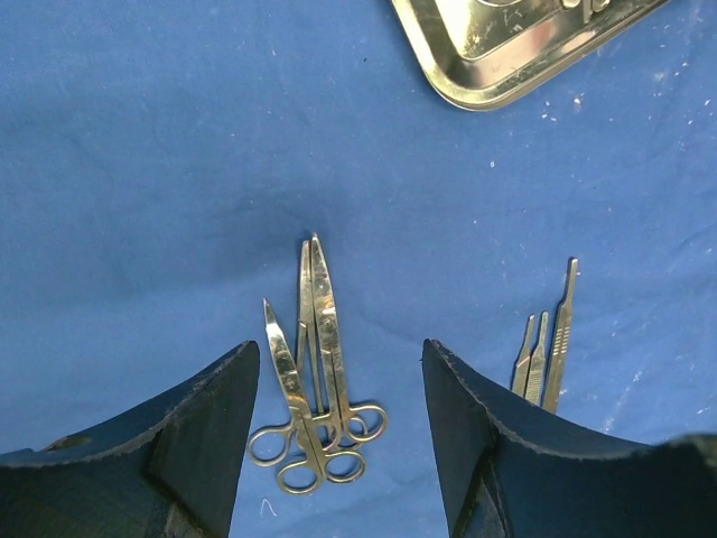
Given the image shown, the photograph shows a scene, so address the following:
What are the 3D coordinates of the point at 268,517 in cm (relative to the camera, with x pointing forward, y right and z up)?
(26.7, -6.0, -15.1)

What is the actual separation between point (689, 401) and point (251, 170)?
355 mm

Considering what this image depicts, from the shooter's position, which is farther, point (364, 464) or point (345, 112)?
point (364, 464)

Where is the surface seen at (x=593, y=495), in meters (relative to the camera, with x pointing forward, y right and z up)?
(0.048, 0.025, -0.025)

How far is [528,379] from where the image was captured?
274mm

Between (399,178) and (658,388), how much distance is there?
10.07 inches

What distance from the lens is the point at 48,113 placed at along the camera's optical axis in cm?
16.6

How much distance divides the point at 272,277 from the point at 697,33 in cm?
24.8

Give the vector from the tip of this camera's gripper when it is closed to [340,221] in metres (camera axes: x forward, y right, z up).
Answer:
(0.060, -0.004, 0.049)

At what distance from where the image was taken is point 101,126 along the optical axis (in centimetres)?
17.1

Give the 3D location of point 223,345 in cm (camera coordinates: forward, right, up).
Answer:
(21.6, -7.0, -3.6)

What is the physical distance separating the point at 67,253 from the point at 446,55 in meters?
0.185

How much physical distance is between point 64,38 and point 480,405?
0.622 feet

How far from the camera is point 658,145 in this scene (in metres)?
0.238

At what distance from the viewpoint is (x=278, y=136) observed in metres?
0.189

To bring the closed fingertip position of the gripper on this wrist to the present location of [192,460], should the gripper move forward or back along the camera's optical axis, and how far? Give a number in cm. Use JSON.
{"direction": "back", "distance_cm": 6.2}

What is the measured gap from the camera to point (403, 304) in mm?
232

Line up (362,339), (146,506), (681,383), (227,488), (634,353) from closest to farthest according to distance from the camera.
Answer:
(146,506)
(227,488)
(362,339)
(634,353)
(681,383)

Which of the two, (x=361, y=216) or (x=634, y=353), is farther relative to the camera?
(x=634, y=353)

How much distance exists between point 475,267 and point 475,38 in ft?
0.361

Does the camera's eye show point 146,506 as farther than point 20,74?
No

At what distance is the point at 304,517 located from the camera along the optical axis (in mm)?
274

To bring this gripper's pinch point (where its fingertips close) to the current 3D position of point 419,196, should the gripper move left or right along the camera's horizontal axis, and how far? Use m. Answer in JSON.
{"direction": "right", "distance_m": 0.034}

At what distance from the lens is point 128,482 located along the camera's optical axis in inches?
2.45

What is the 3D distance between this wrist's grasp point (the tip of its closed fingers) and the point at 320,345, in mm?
81

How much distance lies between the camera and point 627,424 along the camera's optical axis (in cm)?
31.8

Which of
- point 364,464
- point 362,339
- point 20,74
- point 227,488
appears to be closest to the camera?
point 227,488
